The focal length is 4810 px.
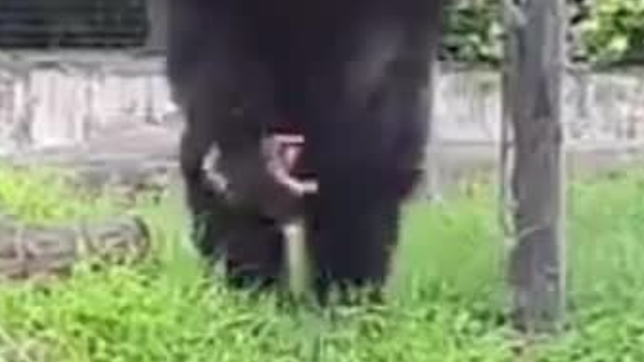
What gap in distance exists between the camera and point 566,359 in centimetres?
935

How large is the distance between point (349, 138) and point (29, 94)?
21.7 ft

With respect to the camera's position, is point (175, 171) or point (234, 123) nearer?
point (234, 123)

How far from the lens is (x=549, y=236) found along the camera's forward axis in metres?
9.67

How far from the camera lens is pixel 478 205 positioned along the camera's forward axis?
1396cm

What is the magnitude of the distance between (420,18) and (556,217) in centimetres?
81

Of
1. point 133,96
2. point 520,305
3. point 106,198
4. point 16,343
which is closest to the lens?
point 16,343

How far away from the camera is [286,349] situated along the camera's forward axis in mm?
8974

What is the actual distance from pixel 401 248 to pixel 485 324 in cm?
157

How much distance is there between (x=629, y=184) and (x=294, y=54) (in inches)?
196

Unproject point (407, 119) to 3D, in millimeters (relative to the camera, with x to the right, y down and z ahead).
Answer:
(184, -132, 10387)

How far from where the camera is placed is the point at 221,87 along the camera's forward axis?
1007 centimetres

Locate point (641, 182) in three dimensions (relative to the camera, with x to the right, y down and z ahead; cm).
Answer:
(100, 1, 1506)

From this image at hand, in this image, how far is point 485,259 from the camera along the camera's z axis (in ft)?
37.7

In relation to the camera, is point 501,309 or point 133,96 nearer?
point 501,309

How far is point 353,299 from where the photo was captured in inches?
394

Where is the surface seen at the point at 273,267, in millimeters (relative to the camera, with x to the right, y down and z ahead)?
(-104, 184, 10252)

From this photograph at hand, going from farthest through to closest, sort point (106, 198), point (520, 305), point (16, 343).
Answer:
point (106, 198) → point (520, 305) → point (16, 343)

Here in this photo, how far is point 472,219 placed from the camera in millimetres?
13024

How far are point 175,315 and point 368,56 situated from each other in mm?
1385

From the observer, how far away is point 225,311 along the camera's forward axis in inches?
363

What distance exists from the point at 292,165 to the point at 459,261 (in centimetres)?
137

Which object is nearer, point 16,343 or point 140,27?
point 16,343
